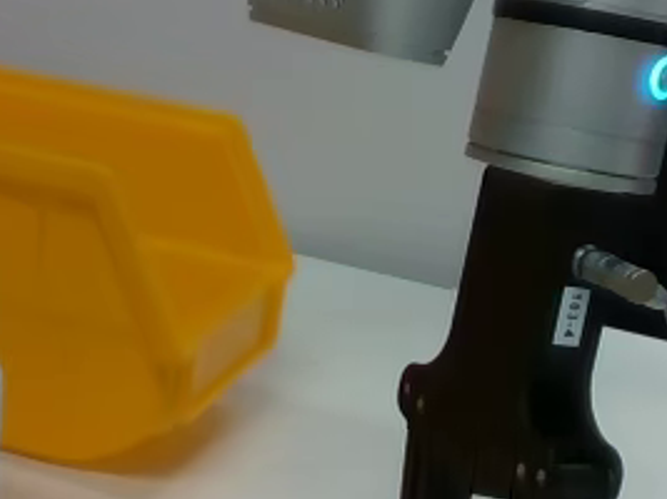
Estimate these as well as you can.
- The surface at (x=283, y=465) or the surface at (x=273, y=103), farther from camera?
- the surface at (x=273, y=103)
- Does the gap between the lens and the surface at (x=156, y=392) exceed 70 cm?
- no
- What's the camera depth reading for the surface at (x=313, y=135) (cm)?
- 89.6 cm
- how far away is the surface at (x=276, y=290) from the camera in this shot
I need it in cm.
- 63.3 cm
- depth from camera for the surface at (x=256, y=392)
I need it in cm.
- 66.5 cm
